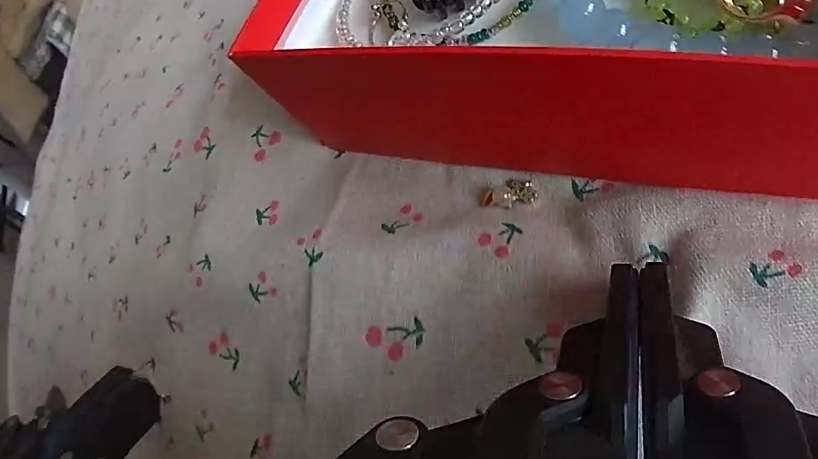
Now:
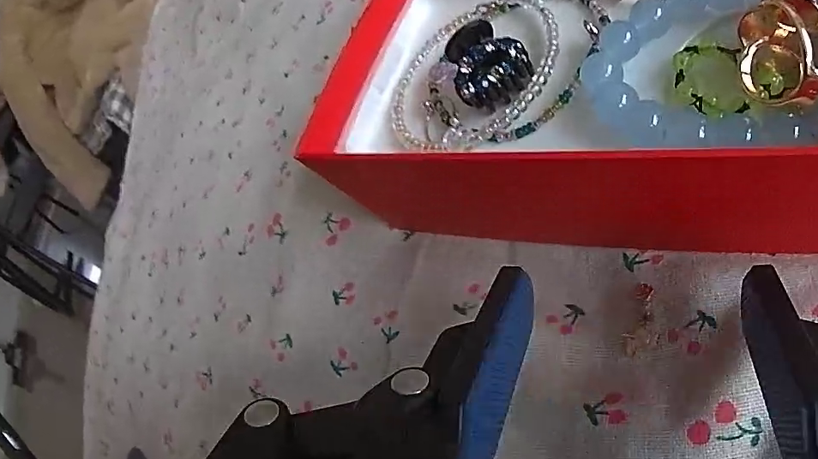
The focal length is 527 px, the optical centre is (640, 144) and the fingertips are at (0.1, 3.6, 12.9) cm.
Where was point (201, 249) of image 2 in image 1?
[127, 168]
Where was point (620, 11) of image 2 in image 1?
out of view
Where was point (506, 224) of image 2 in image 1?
[447, 142]
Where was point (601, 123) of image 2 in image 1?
[563, 31]
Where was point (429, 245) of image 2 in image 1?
[362, 163]
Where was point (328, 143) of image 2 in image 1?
[265, 43]
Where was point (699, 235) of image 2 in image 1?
[658, 164]
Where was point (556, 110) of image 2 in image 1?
[514, 18]
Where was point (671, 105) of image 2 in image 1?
[641, 19]
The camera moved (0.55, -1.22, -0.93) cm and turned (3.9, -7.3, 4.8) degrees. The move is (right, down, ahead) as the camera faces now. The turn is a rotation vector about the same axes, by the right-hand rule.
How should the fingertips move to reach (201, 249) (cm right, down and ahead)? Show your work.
Same point in image 1: (127, 168)
Lens distortion: too large to triangulate
Depth by eye ≈ 21.9 cm
Right of the camera ≈ -25.1 cm
Down from the camera ≈ 6.0 cm
Offset = (right, down, depth) - fingertips = (-25.1, 6.0, 21.9) - (0.1, 3.6, 12.9) = (-25.2, 2.4, 9.0) cm
Would closing now pinch that exact spot? no
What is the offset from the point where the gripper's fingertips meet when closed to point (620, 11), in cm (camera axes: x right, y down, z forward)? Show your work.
Same point in image 1: out of view, so can't triangulate
Depth by eye ≈ 16.1 cm
Right of the camera = (x - centre x) × depth / focal length = (620 - 640) × 16.1 / 527 = -0.6 cm
Down from the camera = (y - centre y) × depth / focal length = (11 - 144) × 16.1 / 527 = -4.1 cm
Offset = (right, down, depth) - fingertips = (-0.6, -4.1, 16.1) - (0.1, 3.6, 12.9) = (-0.7, -7.7, 3.2) cm
Would closing now pinch that exact spot? no
